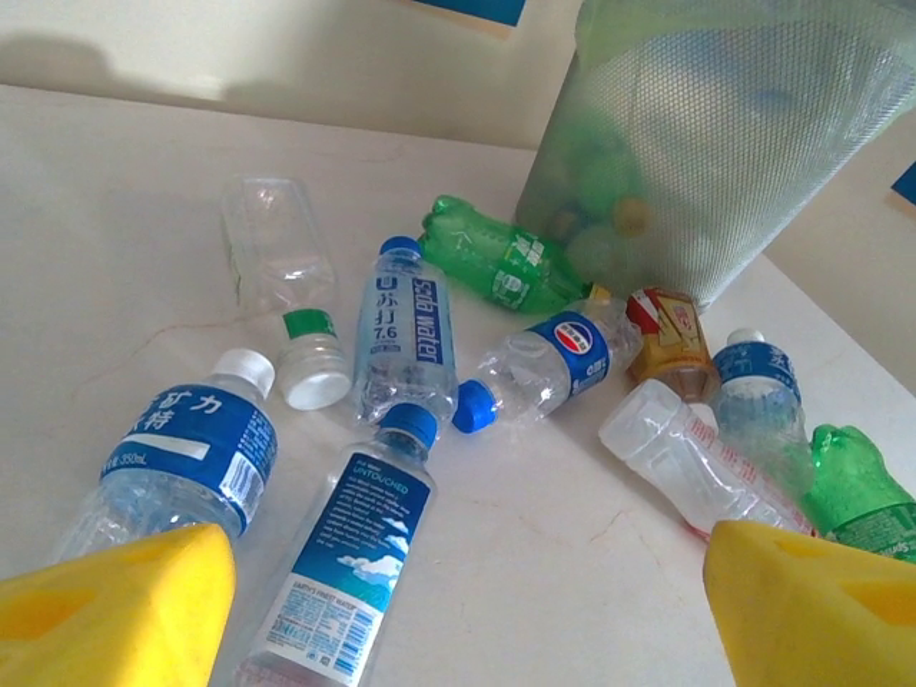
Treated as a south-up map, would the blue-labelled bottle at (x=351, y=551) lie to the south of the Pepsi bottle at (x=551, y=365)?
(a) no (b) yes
(a)
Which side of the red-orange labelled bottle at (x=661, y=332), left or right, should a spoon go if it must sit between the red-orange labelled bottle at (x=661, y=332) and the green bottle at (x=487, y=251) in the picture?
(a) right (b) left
(b)
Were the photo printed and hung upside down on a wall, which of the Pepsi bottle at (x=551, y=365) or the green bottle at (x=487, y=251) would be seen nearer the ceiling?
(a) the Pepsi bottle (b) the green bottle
(a)
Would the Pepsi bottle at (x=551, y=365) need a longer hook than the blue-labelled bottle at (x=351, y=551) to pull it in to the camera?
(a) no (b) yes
(b)
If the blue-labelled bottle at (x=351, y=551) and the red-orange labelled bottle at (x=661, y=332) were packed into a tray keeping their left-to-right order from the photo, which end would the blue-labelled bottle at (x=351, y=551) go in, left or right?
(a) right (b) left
(b)
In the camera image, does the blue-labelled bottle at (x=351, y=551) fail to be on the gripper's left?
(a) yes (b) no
(b)
